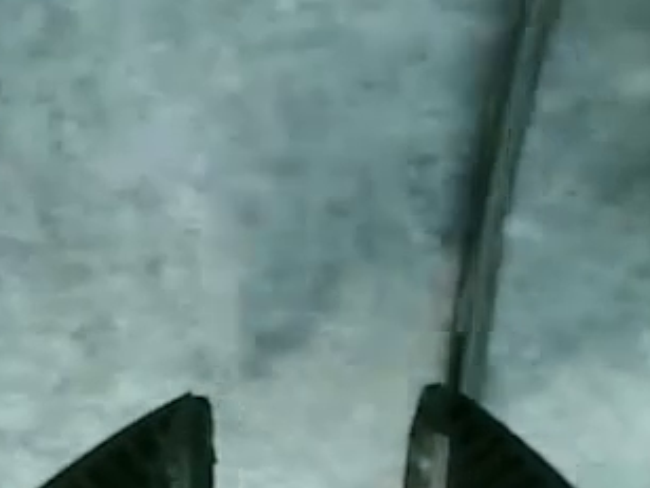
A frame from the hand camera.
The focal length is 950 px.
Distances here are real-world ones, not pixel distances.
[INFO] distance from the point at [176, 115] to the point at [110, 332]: 3cm.
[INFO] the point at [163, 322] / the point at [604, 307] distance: 6cm.
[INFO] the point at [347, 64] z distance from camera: 11cm.
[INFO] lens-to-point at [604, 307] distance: 13cm.
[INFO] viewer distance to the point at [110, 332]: 13cm.
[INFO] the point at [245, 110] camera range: 11cm.
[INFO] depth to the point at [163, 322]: 13cm.
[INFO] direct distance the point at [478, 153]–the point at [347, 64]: 2cm.
